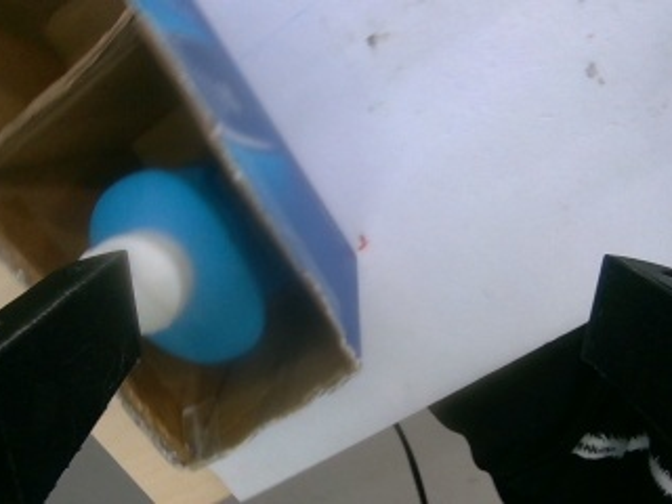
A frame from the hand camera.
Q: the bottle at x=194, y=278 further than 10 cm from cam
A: Yes.
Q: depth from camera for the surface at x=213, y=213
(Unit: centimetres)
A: Around 16.8 cm.
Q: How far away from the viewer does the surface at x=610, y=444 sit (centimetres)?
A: Around 43.0 cm.
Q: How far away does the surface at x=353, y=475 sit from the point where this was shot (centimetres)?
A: Around 116.5 cm.
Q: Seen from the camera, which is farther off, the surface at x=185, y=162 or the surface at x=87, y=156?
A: The surface at x=185, y=162.
